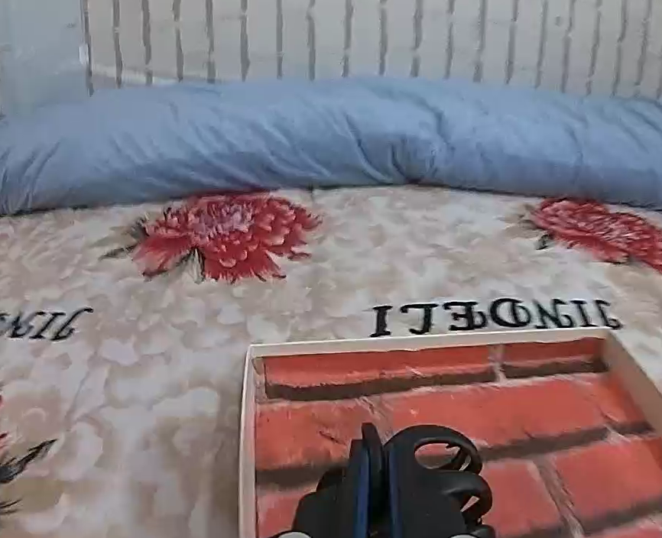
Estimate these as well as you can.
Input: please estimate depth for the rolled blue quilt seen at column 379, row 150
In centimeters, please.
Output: ~73.4 centimeters.
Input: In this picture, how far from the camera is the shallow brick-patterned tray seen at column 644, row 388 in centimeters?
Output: ~33.1 centimeters.
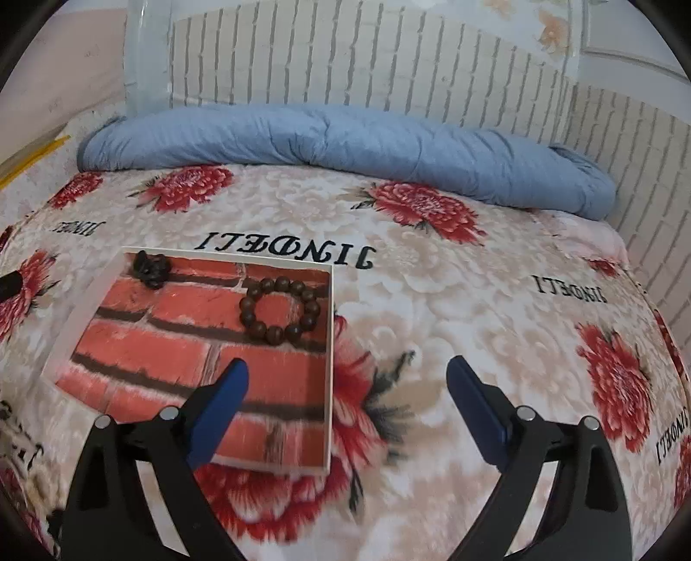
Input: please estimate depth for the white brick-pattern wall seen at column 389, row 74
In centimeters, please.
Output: ~77.7 centimeters.
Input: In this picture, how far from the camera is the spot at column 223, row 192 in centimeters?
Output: ~51.4 centimeters.
